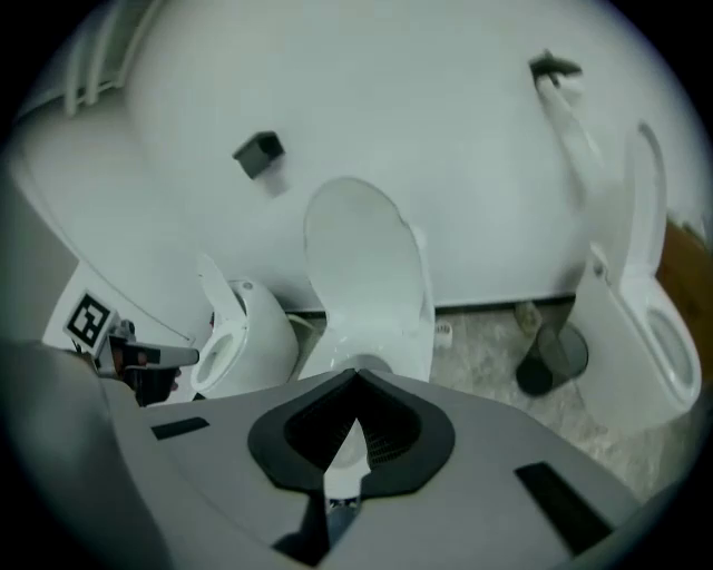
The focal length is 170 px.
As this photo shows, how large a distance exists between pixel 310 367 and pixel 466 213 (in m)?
0.799

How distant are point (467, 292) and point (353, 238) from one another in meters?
0.703

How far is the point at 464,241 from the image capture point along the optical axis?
0.633 metres

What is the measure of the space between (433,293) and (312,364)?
69.5cm

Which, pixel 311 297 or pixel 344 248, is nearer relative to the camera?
pixel 344 248

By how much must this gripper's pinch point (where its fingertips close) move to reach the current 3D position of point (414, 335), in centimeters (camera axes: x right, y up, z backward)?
(17.5, -8.5, -36.8)

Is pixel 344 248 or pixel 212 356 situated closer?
pixel 344 248

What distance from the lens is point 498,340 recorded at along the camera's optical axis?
0.711 m

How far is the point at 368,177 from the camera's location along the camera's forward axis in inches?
22.19

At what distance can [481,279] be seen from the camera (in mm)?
730

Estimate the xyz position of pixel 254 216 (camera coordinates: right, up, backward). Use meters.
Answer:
(-0.562, 0.394, -0.785)

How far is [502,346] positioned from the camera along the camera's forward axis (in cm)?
67.6

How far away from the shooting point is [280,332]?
896mm

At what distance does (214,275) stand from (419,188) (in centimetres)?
98.3

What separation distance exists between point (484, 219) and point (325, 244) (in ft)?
2.021

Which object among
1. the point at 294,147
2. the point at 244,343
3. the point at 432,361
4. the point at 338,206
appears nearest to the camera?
the point at 338,206

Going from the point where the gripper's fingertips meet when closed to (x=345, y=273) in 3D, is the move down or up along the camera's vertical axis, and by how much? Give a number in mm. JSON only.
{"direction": "up", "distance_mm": 102}

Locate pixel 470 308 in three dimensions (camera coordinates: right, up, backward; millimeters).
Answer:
(645, -114, -859)

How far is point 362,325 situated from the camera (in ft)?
1.845

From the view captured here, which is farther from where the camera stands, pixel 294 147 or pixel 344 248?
pixel 294 147

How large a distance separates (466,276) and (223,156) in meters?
1.348

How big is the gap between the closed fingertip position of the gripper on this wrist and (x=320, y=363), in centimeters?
45.8

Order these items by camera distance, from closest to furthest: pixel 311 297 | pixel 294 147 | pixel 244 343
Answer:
pixel 294 147 < pixel 244 343 < pixel 311 297

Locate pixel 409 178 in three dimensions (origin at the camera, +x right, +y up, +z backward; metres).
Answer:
(0.185, 0.402, -0.533)

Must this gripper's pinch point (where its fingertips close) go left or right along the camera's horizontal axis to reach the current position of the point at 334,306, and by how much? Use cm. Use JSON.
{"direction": "left", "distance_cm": 7.6}

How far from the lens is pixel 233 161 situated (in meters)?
0.583

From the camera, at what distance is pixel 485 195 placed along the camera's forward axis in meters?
0.489
